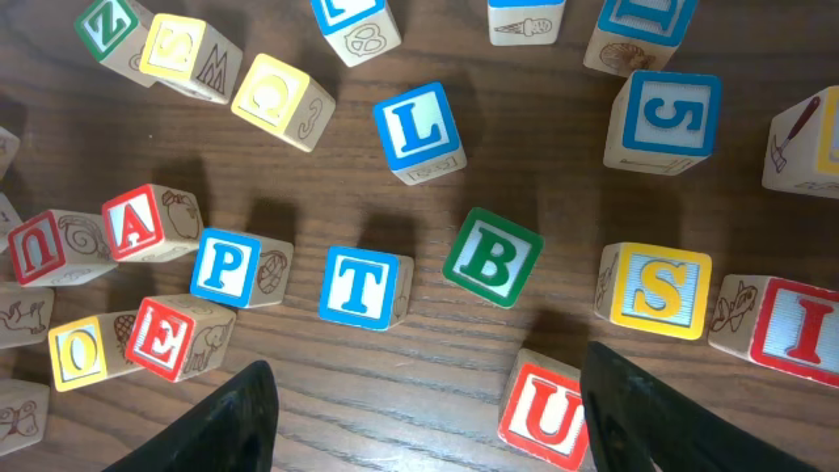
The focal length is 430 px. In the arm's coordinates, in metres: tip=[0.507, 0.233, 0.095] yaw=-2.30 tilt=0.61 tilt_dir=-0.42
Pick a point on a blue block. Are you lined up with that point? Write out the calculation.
Blue block: at (357, 299)
Spot straight below the gripper: (460, 343)
Offset right in the picture ≈ -0.038 m
Offset up in the picture ≈ 0.020 m
Picture right, in the arm's axes = (cos(yaw), sin(yaw)) = (cos(-2.30), sin(-2.30)) = (-0.666, -0.746)
Picture up, in the arm's axes = (-sin(yaw), cos(yaw)) = (0.746, -0.666)
Move = offset right × picture right + offset up × picture up = -0.038 × (-0.666, -0.746) + 0.020 × (0.746, -0.666) = (0.040, 0.015) m
Goal = tip + move = (0.507, 0.233) + (0.040, 0.015) = (0.547, 0.248) m
Distance to move = √(0.040² + 0.015²) = 0.043 m
Lined up (within 0.02 m)? 0.043 ≥ 0.02, so no
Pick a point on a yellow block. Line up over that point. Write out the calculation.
Yellow block: at (272, 91)
Spot straight below the gripper: (460, 343)
Offset right in the picture ≈ -0.078 m
Offset up in the picture ≈ 0.110 m
Picture right, in the arm's axes = (cos(yaw), sin(yaw)) = (cos(-2.30), sin(-2.30)) = (-0.666, -0.746)
Picture up, in the arm's axes = (-sin(yaw), cos(yaw)) = (0.746, -0.666)
Move = offset right × picture right + offset up × picture up = -0.078 × (-0.666, -0.746) + 0.110 × (0.746, -0.666) = (0.134, -0.015) m
Goal = tip + move = (0.507, 0.233) + (0.134, -0.015) = (0.641, 0.218) m
Distance to move = √(0.134² + (-0.015)²) = 0.135 m
Lined up before the move (within 0.02 m)? 0.135 ≥ 0.02, so no
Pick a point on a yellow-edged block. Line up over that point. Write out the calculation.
Yellow-edged block: at (653, 281)
Spot straight below the gripper: (460, 343)
Offset right in the picture ≈ 0.072 m
Offset up in the picture ≈ 0.026 m
Picture right, in the arm's axes = (cos(yaw), sin(yaw)) = (cos(-2.30), sin(-2.30)) = (-0.666, -0.746)
Picture up, in the arm's axes = (-sin(yaw), cos(yaw)) = (0.746, -0.666)
Move = offset right × picture right + offset up × picture up = 0.072 × (-0.666, -0.746) + 0.026 × (0.746, -0.666) = (-0.029, -0.071) m
Goal = tip + move = (0.507, 0.233) + (-0.029, -0.071) = (0.478, 0.162) m
Distance to move = √((-0.029)² + (-0.071)²) = 0.077 m
Lined up before the move (within 0.02 m)? 0.077 ≥ 0.02, so no
